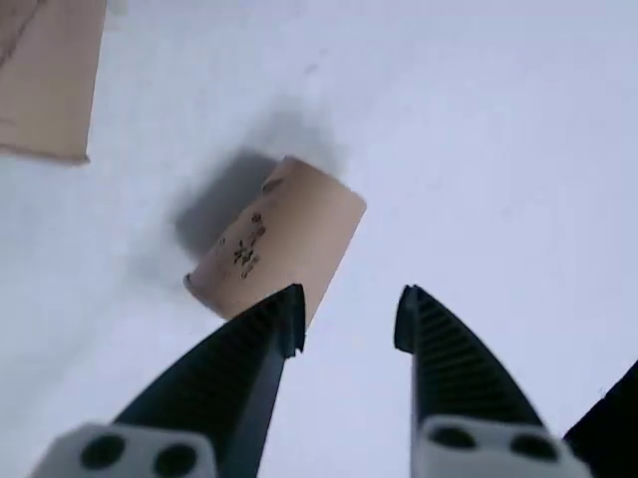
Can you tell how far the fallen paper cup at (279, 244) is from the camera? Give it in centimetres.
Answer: 21.3 cm or so.
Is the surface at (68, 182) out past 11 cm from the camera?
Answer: yes
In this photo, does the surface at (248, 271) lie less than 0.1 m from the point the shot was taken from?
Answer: no
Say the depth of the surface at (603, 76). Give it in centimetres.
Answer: Estimated at 33.8 cm.
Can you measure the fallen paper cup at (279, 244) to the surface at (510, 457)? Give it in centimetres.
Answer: I get 15.2 cm.
